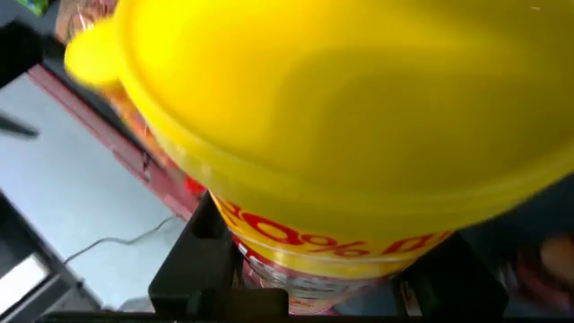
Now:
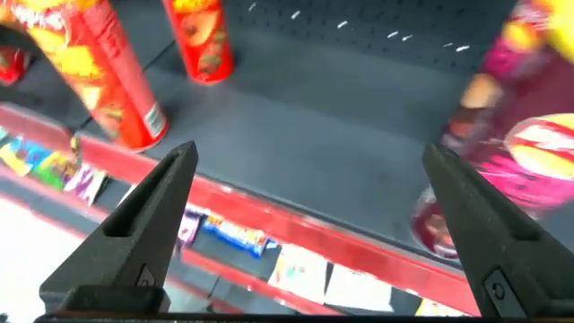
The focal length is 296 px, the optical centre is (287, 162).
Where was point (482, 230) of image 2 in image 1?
on the gripper
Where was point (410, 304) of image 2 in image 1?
out of view
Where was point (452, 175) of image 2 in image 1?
on the gripper
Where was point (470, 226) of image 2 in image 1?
on the gripper
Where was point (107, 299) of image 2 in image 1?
on the gripper
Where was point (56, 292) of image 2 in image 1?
on the gripper
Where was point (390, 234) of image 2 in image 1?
out of view
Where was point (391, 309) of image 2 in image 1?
out of view
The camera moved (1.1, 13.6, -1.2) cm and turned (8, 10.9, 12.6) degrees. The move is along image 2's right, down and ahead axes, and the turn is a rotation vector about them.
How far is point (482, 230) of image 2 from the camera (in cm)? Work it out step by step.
Same point in image 1: it moves with the camera, so can't triangulate
Estimated depth: about 8.6 cm
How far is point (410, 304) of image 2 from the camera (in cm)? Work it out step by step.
Same point in image 1: out of view, so can't triangulate
Estimated depth: about 62.3 cm
